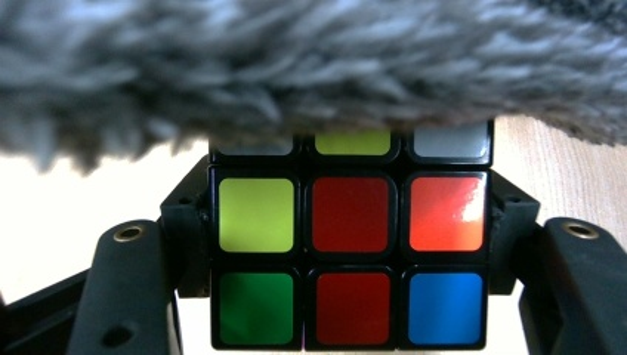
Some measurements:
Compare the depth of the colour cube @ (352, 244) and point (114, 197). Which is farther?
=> point (114, 197)
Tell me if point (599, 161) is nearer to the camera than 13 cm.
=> No
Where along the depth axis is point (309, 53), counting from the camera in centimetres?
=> 6.2
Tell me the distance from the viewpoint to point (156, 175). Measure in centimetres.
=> 22.2
